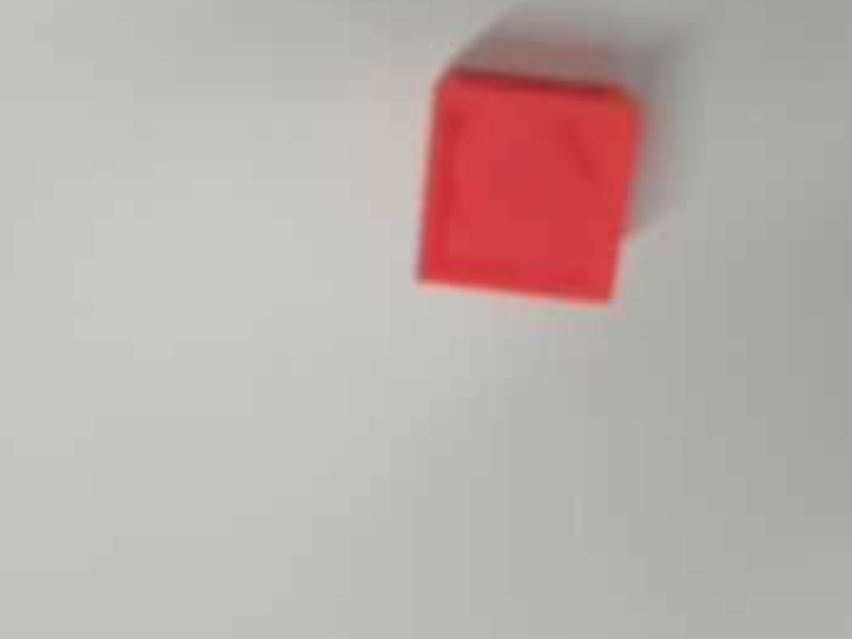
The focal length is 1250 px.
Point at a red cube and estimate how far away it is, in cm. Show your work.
Pixel: (529, 164)
Edges: (516, 289), (541, 80)
Size in the image = sqrt((541 - 516)**2 + (289 - 80)**2) = 210 px
Real size ~ 5.6 cm
Distance = focal length * real size / size in the image = 1250 * 5.6 / 210 = 33.3 cm
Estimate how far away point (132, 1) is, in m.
0.366
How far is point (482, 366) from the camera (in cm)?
39.9
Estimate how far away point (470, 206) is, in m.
0.331
